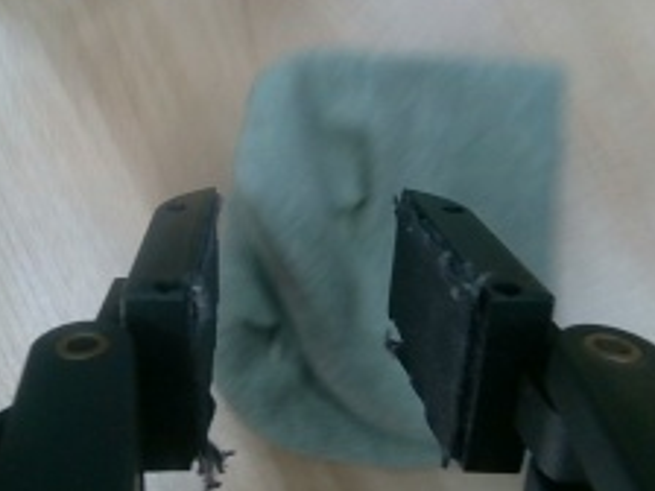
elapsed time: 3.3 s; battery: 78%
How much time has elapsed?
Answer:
The elapsed time is 3.3 s.
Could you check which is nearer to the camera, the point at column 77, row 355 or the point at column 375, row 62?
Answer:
The point at column 77, row 355
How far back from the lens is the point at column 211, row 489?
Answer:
Approx. 13.9 cm
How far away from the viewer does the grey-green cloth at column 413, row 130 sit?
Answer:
Approx. 14.1 cm
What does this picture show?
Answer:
A gripper's two black, worn jaws are open above a slightly blurry, wrinkled grey-green cloth lying on a pale wood-look surface.
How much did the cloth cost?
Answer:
Can't tell from the photo.
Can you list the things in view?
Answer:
A cloth, a pale wood-look surface and the two black jaws of a gripper are in view.
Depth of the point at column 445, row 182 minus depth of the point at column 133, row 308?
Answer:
Approx. 6.8 cm
